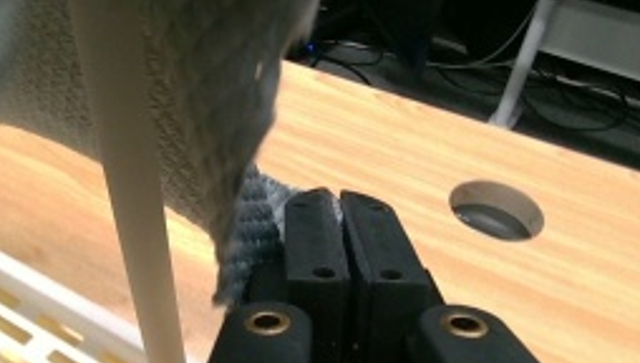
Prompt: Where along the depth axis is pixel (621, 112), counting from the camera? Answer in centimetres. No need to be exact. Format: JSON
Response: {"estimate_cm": 176}

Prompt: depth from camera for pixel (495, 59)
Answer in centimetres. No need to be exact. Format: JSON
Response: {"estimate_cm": 183}

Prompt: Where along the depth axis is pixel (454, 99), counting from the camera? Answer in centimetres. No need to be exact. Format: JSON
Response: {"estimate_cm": 174}

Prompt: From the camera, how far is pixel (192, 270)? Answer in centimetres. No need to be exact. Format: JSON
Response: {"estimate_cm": 25}

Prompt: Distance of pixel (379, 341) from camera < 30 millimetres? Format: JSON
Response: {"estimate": false}

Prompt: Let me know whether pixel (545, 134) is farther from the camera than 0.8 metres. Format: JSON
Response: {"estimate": true}

